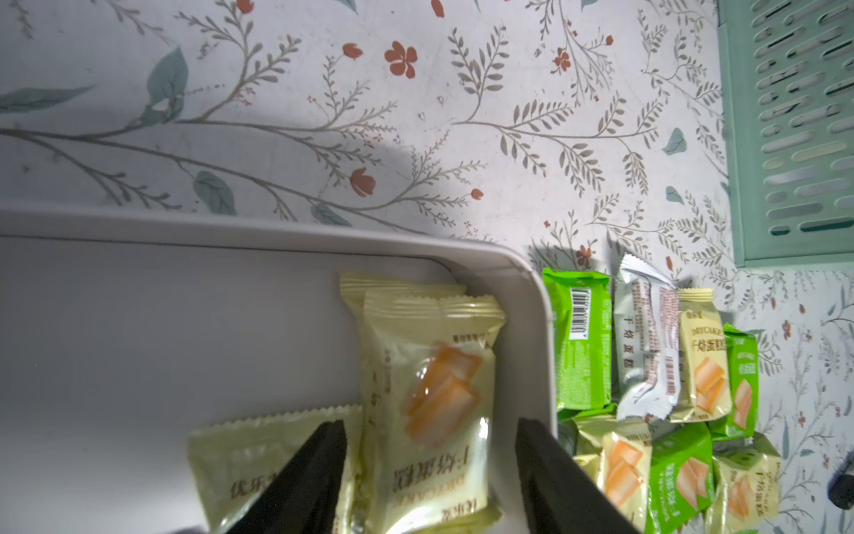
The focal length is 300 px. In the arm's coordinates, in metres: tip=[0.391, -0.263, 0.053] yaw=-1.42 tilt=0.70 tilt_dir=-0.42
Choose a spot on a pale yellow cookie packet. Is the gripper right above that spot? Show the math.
Pale yellow cookie packet: at (431, 338)
Spot straight below the gripper: (426, 436)
Offset right in the picture ≈ 0.001 m
Offset up in the picture ≈ 0.029 m
Picture right, in the arm's axes = (cos(yaw), sin(yaw)) = (cos(-1.42), sin(-1.42)) = (0.150, -0.989)
Picture up, in the arm's axes = (-sin(yaw), cos(yaw)) = (0.989, 0.150)
Move = offset right * picture right + offset up * picture up = 0.001 * (0.150, -0.989) + 0.029 * (0.989, 0.150) = (0.029, 0.003) m
Target = tip + move = (0.391, -0.263) + (0.029, 0.003) = (0.420, -0.260) m
Distance to move = sqrt(0.029^2 + 0.003^2) = 0.029 m
Lined up (within 0.02 m)? 0.029 >= 0.02, so no
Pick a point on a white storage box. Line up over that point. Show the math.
White storage box: at (176, 323)
Spot straight below the gripper: (426, 436)
Offset right in the picture ≈ -0.076 m
Offset up in the picture ≈ 0.034 m
Picture right, in the arm's axes = (cos(yaw), sin(yaw)) = (cos(-1.42), sin(-1.42)) = (0.150, -0.989)
Picture up, in the arm's axes = (-sin(yaw), cos(yaw)) = (0.989, 0.150)
Move = offset right * picture right + offset up * picture up = -0.076 * (0.150, -0.989) + 0.034 * (0.989, 0.150) = (0.022, 0.080) m
Target = tip + move = (0.391, -0.263) + (0.022, 0.080) = (0.413, -0.183) m
Distance to move = sqrt(0.022^2 + 0.080^2) = 0.083 m
Lined up before the move (within 0.02 m)? 0.083 >= 0.02, so no
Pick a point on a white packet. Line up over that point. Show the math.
White packet: at (645, 293)
Spot straight below the gripper: (426, 436)
Offset right in the picture ≈ 0.147 m
Offset up in the picture ≈ 0.043 m
Picture right, in the arm's axes = (cos(yaw), sin(yaw)) = (cos(-1.42), sin(-1.42)) = (0.150, -0.989)
Picture up, in the arm's axes = (-sin(yaw), cos(yaw)) = (0.989, 0.150)
Move = offset right * picture right + offset up * picture up = 0.147 * (0.150, -0.989) + 0.043 * (0.989, 0.150) = (0.065, -0.139) m
Target = tip + move = (0.391, -0.263) + (0.065, -0.139) = (0.456, -0.402) m
Distance to move = sqrt(0.065^2 + (-0.139)^2) = 0.153 m
Lined up before the move (within 0.02 m)? 0.153 >= 0.02, so no
